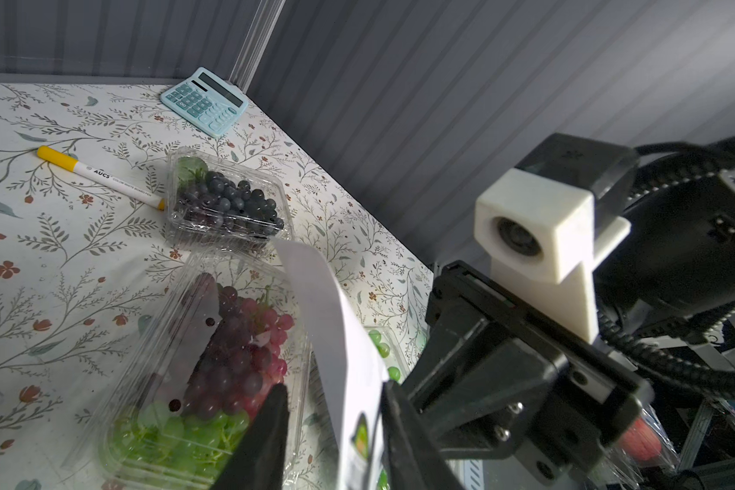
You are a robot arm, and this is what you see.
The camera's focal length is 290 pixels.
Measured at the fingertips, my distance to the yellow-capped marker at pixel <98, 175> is 406 millimetres.
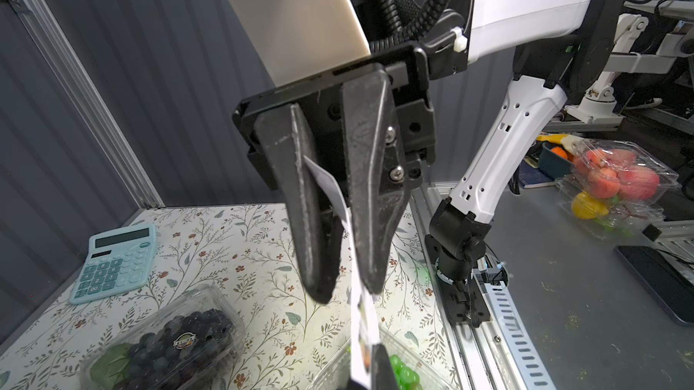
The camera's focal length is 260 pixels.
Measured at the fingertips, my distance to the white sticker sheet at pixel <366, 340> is 19 millimetres.
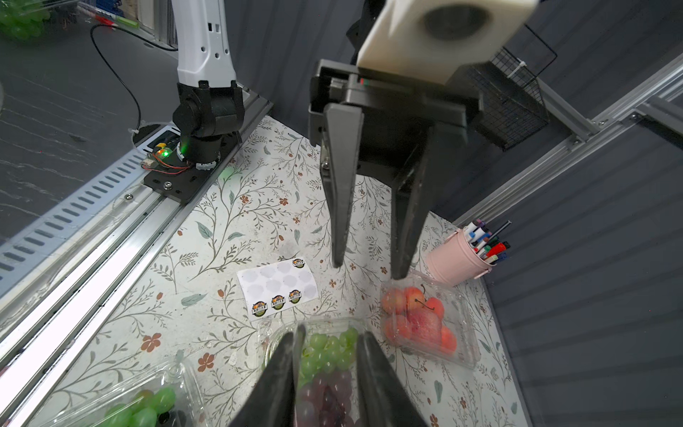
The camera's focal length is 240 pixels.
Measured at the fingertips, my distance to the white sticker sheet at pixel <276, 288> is 290 millimetres.
